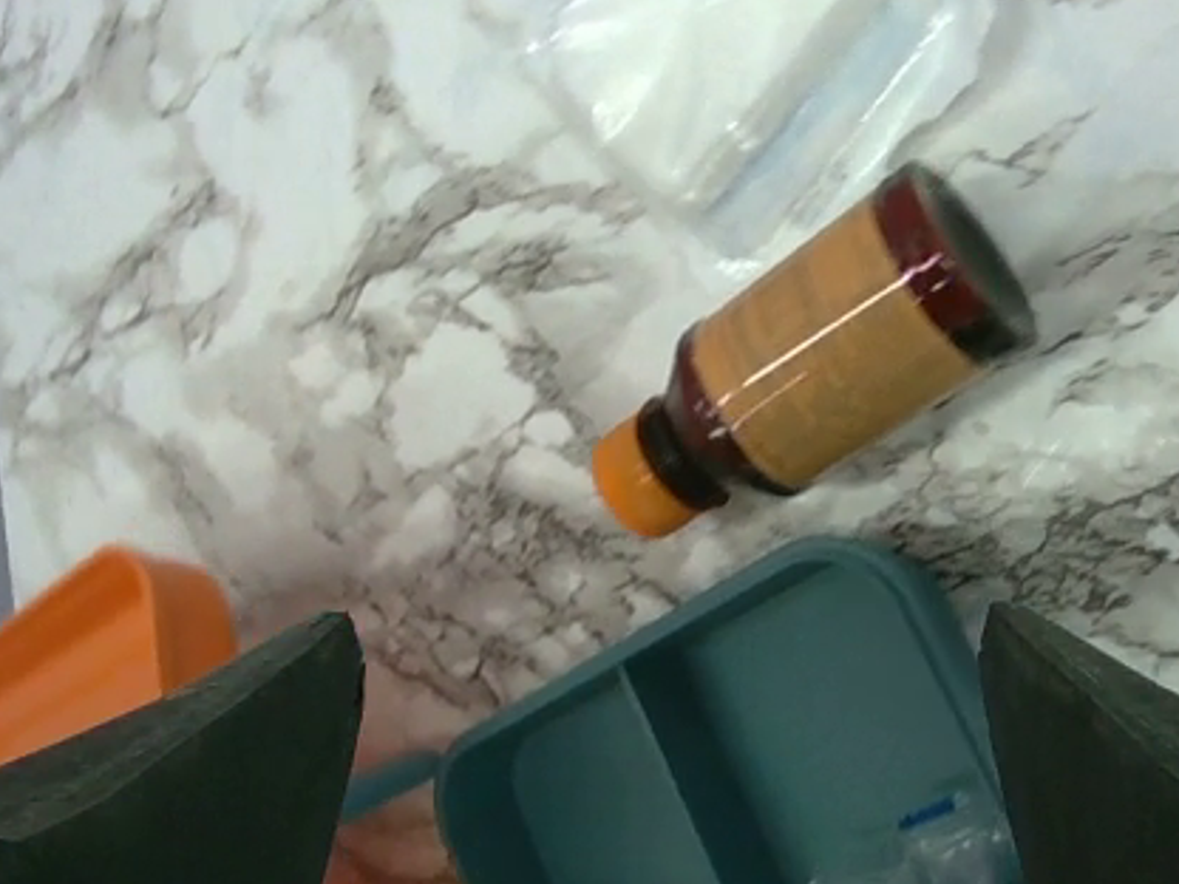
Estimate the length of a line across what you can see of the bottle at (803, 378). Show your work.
Physical size: about 4.1 cm
Edge pixels: (742, 290), (854, 451)
Size in pixels = sqrt((854 - 742)^2 + (451 - 290)^2) = 196 px
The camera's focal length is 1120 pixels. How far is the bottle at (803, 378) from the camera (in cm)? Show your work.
Depth = focal length * physical size / size in pixels = 1120 * 4.1 / 196 = 23.4 cm
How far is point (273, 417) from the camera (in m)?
0.37
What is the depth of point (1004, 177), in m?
0.24
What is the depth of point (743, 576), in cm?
25.0
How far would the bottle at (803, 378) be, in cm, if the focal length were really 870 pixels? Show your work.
Depth = focal length * physical size / size in pixels = 870 * 4.1 / 196 = 18.2 cm
